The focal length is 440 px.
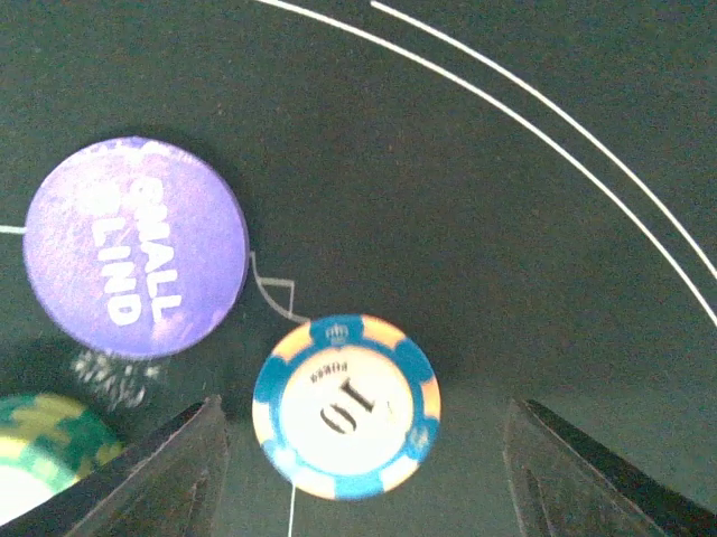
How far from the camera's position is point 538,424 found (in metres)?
0.08

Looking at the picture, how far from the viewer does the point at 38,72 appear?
91mm

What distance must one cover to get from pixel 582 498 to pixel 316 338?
5.3 cm

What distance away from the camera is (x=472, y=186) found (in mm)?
99

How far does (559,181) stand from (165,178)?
0.09 m

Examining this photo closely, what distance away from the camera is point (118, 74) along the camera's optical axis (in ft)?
0.30

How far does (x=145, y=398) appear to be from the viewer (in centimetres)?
10.1

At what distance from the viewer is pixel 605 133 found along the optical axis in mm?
99

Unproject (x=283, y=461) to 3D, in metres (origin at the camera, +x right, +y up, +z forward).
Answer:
(-0.015, -0.041, 0.093)

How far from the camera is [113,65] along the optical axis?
3.62 inches

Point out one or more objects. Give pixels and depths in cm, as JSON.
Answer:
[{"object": "small blind button", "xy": [133, 246], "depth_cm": 9.1}]

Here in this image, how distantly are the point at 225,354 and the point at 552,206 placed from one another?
8.2cm

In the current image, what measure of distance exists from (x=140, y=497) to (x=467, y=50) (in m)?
0.10

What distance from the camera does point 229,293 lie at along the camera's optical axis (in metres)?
0.09

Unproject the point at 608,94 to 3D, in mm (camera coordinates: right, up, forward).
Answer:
(57, 40, 98)
